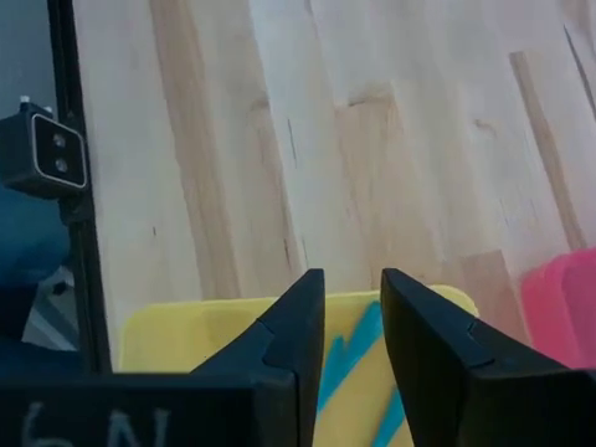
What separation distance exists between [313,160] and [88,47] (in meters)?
0.203

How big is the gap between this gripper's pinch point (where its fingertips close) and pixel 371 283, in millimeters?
165

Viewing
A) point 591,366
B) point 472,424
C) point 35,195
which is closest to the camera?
point 472,424

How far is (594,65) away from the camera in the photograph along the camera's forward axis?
271 millimetres

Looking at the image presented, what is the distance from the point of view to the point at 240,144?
0.297 m

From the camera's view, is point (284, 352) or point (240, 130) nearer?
point (284, 352)

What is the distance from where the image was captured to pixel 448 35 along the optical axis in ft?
0.949

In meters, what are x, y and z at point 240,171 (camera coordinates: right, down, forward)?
(-0.041, -0.037, 0.294)

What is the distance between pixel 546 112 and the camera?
0.271 meters

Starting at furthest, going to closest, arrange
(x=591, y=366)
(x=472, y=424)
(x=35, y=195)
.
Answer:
(x=35, y=195) → (x=591, y=366) → (x=472, y=424)

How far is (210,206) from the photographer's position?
29.2 centimetres

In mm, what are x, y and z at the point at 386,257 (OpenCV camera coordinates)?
(60, 23, 270)

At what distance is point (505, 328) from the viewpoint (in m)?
0.253

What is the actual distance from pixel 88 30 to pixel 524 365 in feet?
1.244

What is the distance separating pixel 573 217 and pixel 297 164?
191mm

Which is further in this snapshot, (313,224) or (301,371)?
(313,224)

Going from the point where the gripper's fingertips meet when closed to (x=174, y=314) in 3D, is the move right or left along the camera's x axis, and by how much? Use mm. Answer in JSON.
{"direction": "left", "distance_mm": 82}

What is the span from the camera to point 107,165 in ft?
1.009

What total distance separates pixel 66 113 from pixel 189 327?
0.205m

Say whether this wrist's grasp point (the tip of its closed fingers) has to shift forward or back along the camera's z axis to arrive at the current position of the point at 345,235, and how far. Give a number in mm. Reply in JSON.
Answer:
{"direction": "forward", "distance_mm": 168}

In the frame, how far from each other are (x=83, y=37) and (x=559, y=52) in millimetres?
362

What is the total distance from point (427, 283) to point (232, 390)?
249 mm

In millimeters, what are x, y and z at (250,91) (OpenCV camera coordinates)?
(-35, -98, 303)

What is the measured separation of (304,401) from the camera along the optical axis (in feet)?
0.204

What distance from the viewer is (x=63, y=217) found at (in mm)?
302

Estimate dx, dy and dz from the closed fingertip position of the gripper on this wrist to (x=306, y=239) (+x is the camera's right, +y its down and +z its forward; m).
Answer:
(-0.012, -0.008, 0.171)

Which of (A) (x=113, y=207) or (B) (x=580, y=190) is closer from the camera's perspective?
(B) (x=580, y=190)
